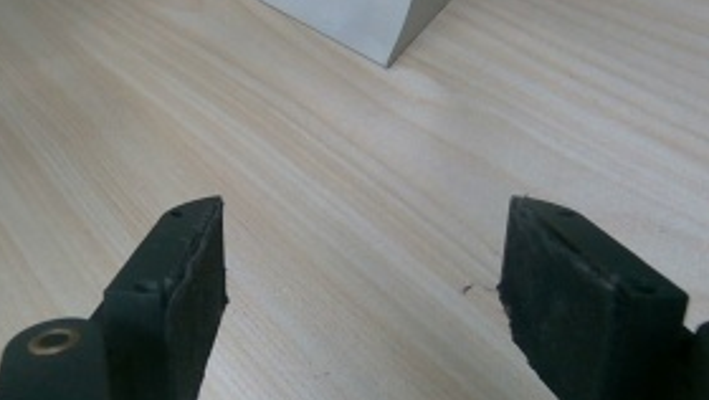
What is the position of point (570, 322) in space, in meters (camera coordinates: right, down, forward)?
(0.031, 0.018, 0.082)

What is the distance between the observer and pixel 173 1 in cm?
26.3

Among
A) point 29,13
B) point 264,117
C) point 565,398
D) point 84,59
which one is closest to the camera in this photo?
point 565,398

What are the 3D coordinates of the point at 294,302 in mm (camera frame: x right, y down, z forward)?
(-21, 35, 188)

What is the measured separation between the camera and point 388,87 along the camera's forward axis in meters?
0.22

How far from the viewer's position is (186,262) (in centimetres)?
7.4

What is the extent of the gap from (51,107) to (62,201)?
5.4cm

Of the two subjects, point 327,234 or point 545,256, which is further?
point 327,234

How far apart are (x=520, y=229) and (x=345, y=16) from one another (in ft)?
0.54

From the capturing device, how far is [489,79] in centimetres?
21.0

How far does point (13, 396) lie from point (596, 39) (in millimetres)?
213

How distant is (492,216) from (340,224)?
52 mm

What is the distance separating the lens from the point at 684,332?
0.239 feet

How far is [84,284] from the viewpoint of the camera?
8.16 inches

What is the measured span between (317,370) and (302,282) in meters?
0.03

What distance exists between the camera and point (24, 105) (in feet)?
0.84

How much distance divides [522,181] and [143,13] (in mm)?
196

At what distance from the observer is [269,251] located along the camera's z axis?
0.20 meters

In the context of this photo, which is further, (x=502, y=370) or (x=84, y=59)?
(x=84, y=59)

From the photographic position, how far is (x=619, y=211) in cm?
18.0

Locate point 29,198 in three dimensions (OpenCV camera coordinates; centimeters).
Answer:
(-14.3, 0.0, 23.1)

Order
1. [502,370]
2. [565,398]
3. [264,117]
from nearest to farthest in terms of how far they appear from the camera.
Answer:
1. [565,398]
2. [502,370]
3. [264,117]
